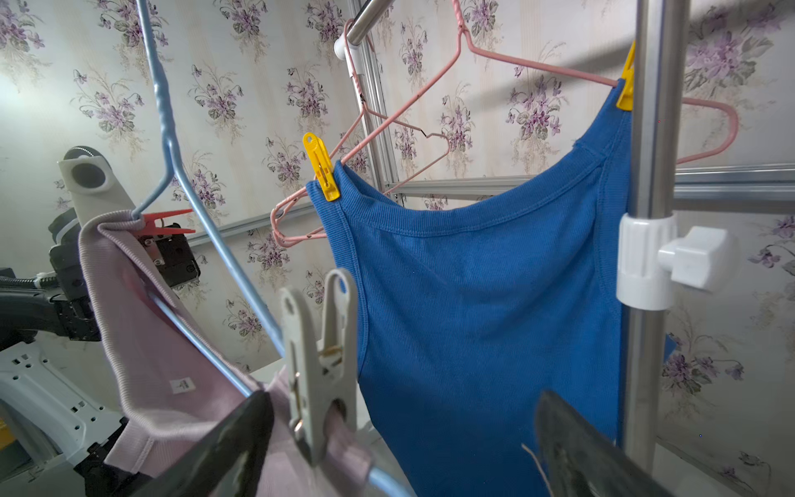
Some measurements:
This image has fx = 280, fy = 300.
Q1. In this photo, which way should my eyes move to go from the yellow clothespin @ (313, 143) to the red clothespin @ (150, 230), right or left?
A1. left

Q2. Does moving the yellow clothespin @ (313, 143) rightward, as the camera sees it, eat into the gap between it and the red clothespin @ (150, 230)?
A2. no

